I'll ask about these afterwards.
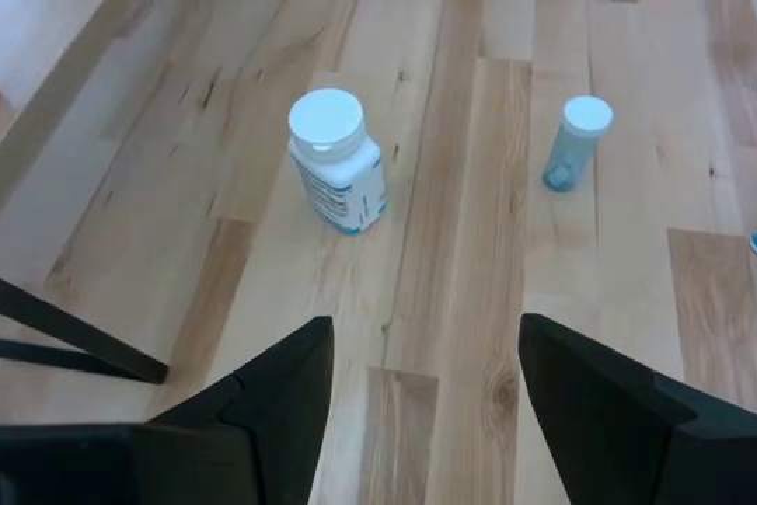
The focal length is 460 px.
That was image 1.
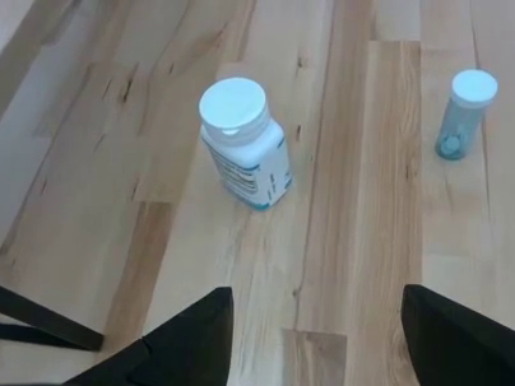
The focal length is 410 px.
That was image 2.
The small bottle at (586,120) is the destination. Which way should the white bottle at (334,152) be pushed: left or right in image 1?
right
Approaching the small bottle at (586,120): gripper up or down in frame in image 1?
up
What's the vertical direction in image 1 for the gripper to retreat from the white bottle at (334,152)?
down
